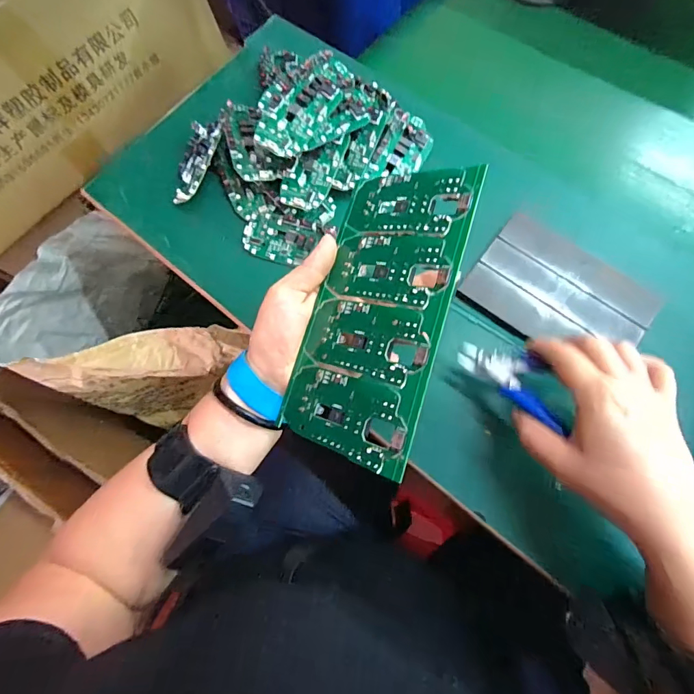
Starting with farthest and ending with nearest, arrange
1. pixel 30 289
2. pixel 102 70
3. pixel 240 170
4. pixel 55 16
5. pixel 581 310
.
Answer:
pixel 30 289 → pixel 102 70 → pixel 55 16 → pixel 240 170 → pixel 581 310

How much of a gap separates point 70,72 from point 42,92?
0.038 metres

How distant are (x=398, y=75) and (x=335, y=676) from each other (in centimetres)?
68.7

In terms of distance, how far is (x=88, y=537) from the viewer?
0.317m

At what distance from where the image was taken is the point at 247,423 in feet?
1.043

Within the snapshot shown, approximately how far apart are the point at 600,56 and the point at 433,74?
22.0 centimetres

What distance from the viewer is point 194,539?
0.953ft

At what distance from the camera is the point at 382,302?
270 mm

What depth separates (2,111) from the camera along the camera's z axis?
483 millimetres

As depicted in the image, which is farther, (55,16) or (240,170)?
(55,16)

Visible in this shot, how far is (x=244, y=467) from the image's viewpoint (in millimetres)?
326

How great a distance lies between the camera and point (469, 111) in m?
0.594

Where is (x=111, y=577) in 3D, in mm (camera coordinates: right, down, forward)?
(-152, 149, 314)

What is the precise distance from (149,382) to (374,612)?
1.554 feet

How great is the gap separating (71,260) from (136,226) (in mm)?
276

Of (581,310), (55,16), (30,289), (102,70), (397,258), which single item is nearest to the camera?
(397,258)

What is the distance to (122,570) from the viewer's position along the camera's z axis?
0.316 meters

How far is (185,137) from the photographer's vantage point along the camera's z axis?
17.23 inches

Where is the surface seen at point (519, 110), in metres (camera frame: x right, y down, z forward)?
(0.249, -0.341, 0.560)

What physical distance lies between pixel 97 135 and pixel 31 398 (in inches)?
16.52

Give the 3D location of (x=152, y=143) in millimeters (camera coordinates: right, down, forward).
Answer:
(-199, -216, 451)

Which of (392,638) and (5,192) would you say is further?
(5,192)

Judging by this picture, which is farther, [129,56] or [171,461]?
[129,56]
